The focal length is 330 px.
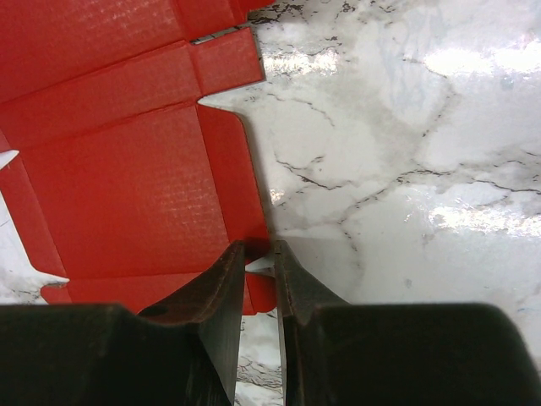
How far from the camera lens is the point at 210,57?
13.4cm

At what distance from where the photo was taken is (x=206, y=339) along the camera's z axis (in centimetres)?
6.1

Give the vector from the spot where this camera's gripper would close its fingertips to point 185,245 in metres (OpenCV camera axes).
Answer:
(-0.037, 0.001, 0.015)

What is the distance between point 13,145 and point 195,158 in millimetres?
110

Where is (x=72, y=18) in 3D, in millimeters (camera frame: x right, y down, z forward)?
(-87, -81, 142)

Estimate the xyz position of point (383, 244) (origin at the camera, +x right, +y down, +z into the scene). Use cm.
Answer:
(4.6, 1.7, 13.8)

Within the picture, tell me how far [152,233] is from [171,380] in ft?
0.412

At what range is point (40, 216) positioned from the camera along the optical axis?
0.189 meters

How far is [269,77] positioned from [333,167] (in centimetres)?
4.4

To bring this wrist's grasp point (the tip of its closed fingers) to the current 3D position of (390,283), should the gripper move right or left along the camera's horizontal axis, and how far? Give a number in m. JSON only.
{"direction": "right", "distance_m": 0.056}

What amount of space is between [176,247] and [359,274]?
0.293 feet

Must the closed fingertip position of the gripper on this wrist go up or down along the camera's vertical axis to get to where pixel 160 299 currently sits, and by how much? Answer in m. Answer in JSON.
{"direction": "down", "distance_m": 0.031}

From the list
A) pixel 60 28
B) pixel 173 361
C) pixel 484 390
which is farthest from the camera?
pixel 60 28

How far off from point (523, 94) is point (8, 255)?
0.283 metres

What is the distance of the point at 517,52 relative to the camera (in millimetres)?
106

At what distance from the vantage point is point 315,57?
0.125 meters

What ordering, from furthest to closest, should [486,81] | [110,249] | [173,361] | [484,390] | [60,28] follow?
[110,249] → [60,28] → [486,81] → [173,361] → [484,390]

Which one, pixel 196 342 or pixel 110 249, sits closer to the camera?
pixel 196 342

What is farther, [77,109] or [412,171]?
[77,109]

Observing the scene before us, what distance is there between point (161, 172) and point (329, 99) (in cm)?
8.3

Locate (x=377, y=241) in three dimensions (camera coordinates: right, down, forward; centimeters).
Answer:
(4.4, 1.5, 13.8)

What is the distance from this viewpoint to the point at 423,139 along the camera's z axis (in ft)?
0.400

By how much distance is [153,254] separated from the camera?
0.564 ft

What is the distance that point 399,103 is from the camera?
0.396ft

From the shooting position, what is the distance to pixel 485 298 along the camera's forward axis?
13.1 cm

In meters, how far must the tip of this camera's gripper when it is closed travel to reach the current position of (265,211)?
0.017

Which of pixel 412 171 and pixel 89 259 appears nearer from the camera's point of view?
pixel 412 171
